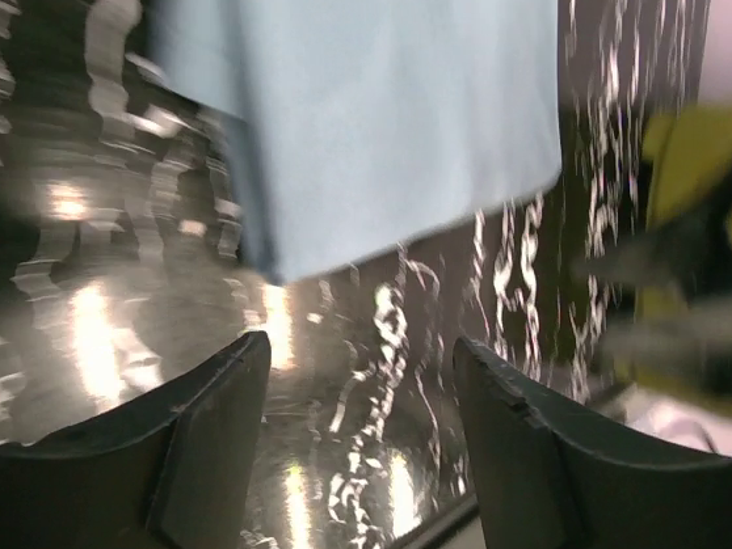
Q: What's the distance from my viewpoint to pixel (217,66), in centimeters? A rough figure will do.
A: ~21 centimeters.
Q: depth from camera for pixel (560,36)
(in centimeters) A rough figure will do.
A: ~42 centimeters.
Q: Pixel (563,169) — depth, in centimeters? A rough figure will do.
A: ~46 centimeters.
Q: Work out whether pixel (555,140) or pixel (264,527) is the more distant one.
A: Pixel (555,140).
Q: Pixel (408,450) further away than pixel (730,260)? True or false?
A: True.
